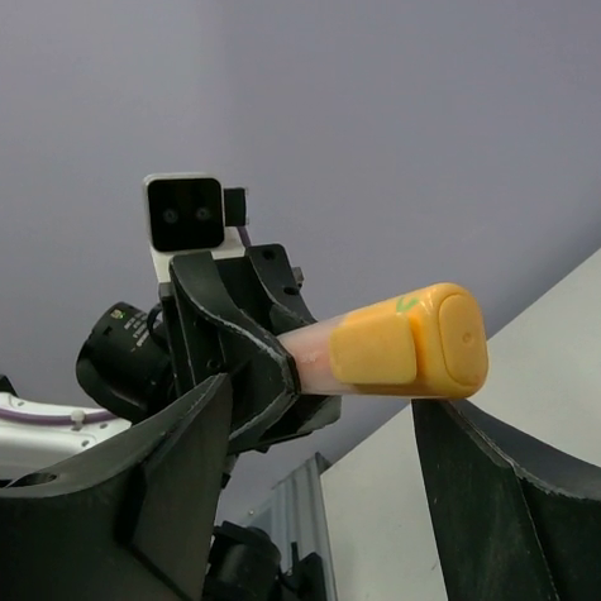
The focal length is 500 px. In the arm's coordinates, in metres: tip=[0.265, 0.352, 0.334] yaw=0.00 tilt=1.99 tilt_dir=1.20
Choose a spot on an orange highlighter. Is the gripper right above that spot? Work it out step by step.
Orange highlighter: at (411, 344)
Going straight down, the gripper lands at: (320, 365)
Gap right in the picture ~ 0.031 m
Gap up in the picture ~ -0.047 m, after correcting for the viewing angle (in raw pixels, the point is above the landing spot)
Picture right, in the arm's axes = (cos(yaw), sin(yaw)) = (cos(0.00), sin(0.00)) = (1.000, 0.000)
Picture up, in the arm's axes = (-sin(yaw), cos(yaw)) = (0.000, 1.000)
Move = gap right * picture right + gap up * picture up = 0.031 * (1.000, 0.000) + (-0.047) * (0.000, 1.000) = (0.031, -0.047) m
Goal = tip + move = (0.265, 0.352) + (0.031, -0.047) = (0.296, 0.305) m
Length of the move = sqrt(0.031**2 + (-0.047)**2) = 0.056 m
Lined up (within 0.02 m)? 0.056 >= 0.02, so no
